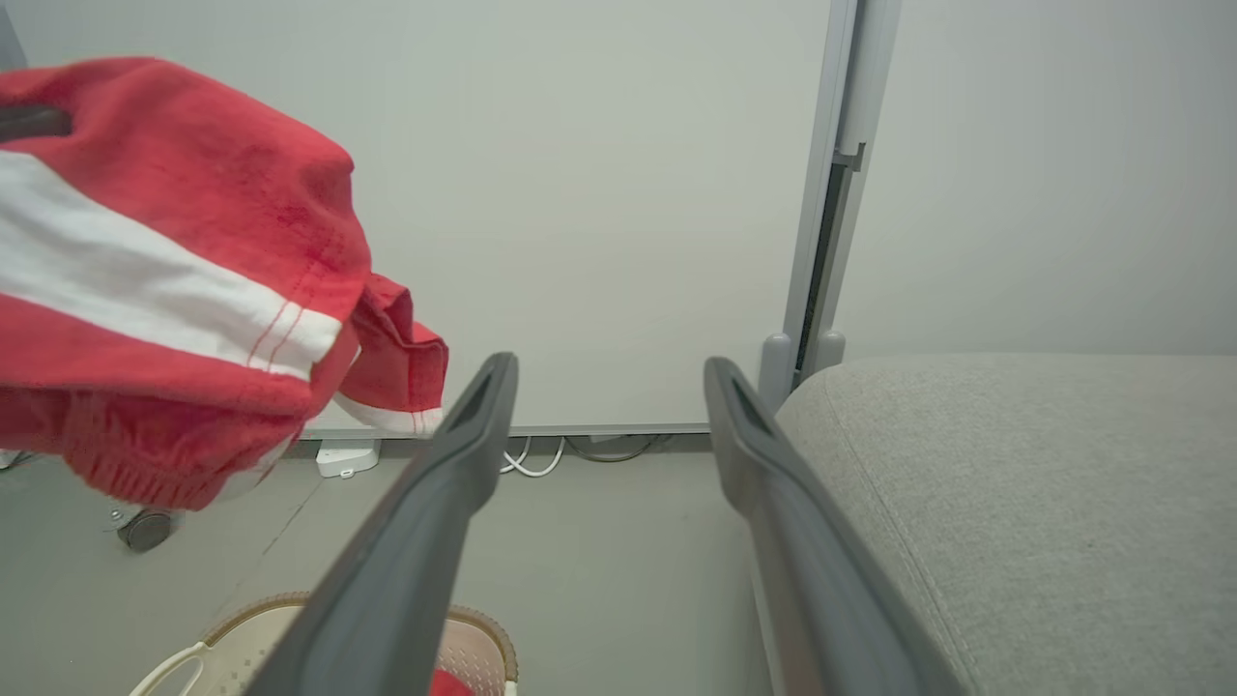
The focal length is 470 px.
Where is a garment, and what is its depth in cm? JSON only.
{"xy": [195, 301], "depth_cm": 12.1}
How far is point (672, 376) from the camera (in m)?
0.722
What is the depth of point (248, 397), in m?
0.128
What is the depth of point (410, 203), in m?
0.598
